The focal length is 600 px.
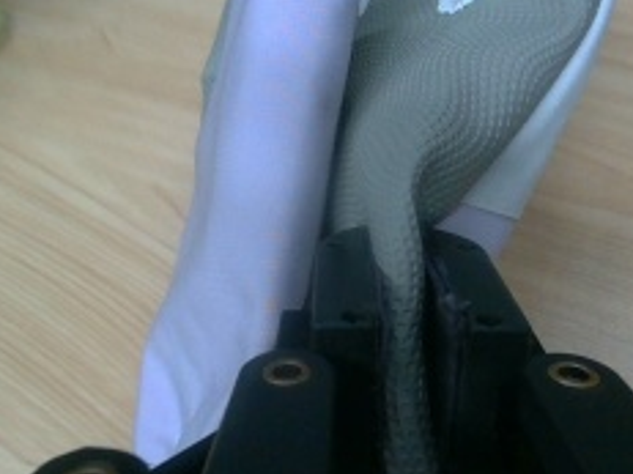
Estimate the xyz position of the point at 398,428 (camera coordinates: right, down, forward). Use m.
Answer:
(0.012, 0.027, 0.084)

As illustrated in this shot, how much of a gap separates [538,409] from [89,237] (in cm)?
19.0

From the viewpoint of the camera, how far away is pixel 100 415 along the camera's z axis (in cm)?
18.4

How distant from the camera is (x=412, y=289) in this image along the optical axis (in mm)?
91

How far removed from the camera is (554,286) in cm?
17.4

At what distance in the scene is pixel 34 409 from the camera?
18.9 centimetres

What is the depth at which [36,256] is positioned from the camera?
0.219 metres

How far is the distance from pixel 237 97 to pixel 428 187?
4.1 cm

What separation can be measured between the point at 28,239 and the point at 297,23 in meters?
0.160

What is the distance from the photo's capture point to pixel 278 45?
0.109 metres

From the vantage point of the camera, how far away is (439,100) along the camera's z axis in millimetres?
103

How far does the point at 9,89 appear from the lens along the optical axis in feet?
0.882

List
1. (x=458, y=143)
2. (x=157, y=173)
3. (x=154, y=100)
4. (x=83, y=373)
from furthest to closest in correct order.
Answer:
(x=154, y=100)
(x=157, y=173)
(x=83, y=373)
(x=458, y=143)

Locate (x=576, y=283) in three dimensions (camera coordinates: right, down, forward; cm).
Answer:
(7.7, 1.4, 17.3)

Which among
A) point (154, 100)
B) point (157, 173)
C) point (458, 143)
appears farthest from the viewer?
point (154, 100)

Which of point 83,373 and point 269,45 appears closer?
point 269,45

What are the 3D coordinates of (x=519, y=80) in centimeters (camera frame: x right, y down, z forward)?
(3.4, -2.6, 10.1)

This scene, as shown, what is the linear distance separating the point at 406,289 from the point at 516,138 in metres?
0.038

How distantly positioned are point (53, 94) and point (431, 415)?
0.236 metres

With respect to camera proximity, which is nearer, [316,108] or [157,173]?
[316,108]

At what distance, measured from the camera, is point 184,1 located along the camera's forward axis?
0.904 feet

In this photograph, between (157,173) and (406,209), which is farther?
(157,173)

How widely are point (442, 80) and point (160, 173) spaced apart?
0.146 m
